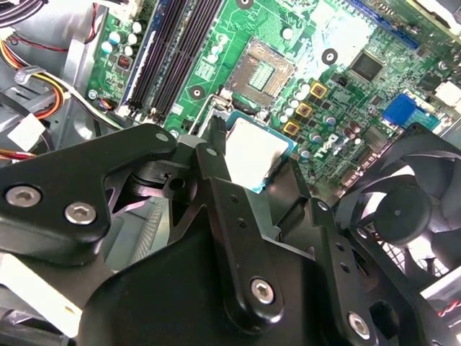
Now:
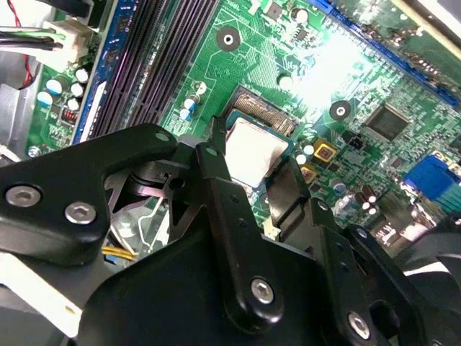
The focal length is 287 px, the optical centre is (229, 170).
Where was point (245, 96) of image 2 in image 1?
[257, 45]
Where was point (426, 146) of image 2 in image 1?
[398, 86]
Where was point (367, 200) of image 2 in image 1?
[354, 132]
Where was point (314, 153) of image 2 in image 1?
[310, 91]
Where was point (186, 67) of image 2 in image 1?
[212, 22]
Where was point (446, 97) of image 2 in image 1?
[409, 41]
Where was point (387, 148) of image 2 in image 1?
[367, 88]
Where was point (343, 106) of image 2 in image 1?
[332, 52]
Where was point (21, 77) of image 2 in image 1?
[85, 35]
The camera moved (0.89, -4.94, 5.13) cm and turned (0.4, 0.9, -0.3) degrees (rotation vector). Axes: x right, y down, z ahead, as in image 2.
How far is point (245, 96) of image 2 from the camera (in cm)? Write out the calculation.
Same point in image 1: (257, 45)
Lens distortion: small
With the camera's turn undone = (257, 45) rotated by (-0.4, -0.9, 0.3) degrees = (253, 48)
Parallax in y = 48 − 96 = -48 px
Pixels from centre = 48 − 170 = -122 px
Depth = (focal length × move down − pixels from centre × move ahead) ÷ parallax = (287 × (-4.94) − (-122) × 5.13) ÷ (-48) = (-1417.78 − (-625.86)) ÷ (-48) = -791.92 ÷ (-48) = 16.5 cm
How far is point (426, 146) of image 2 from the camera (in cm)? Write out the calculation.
Same point in image 1: (398, 86)
Lens distortion: small
With the camera's turn undone = (398, 86) rotated by (-0.4, -0.9, 0.3) degrees = (392, 90)
Parallax in y = 90 − 146 = -56 px
Pixels from centre = 90 − 170 = -80 px
Depth = (focal length × move down − pixels from centre × move ahead) ÷ parallax = (287 × (-4.94) − (-80) × 5.13) ÷ (-56) = (-1417.78 − (-410.4)) ÷ (-56) = -1007.38 ÷ (-56) = 18.0 cm
